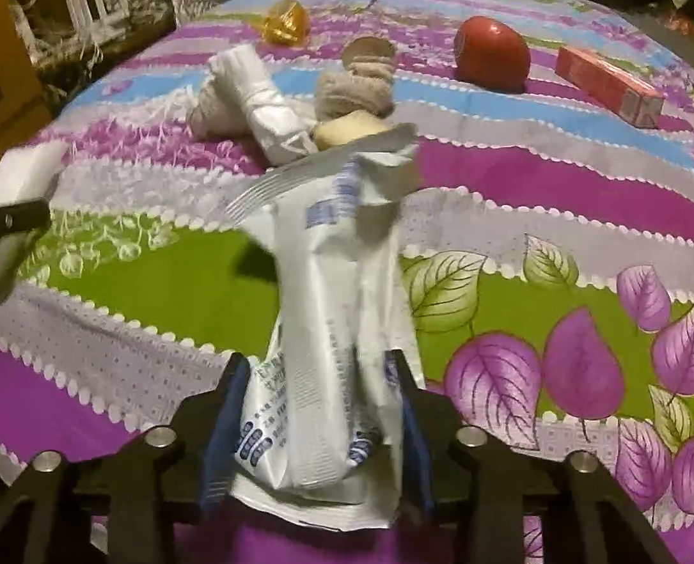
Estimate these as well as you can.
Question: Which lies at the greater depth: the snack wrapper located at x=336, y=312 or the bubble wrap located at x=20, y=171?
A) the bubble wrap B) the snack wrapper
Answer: A

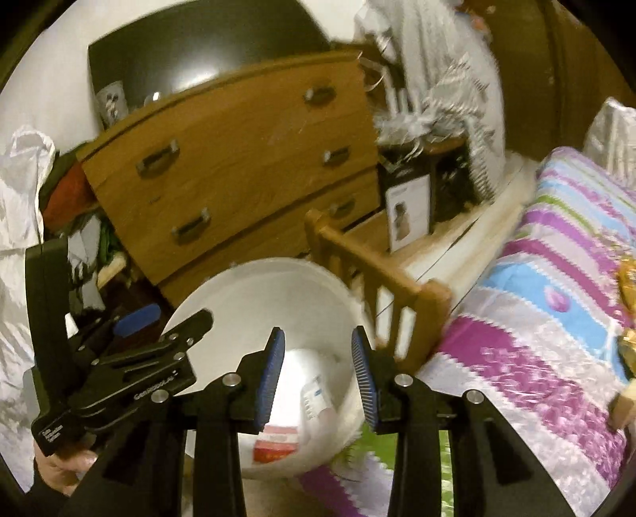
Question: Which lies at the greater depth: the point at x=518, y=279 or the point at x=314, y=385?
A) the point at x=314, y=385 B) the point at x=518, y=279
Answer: A

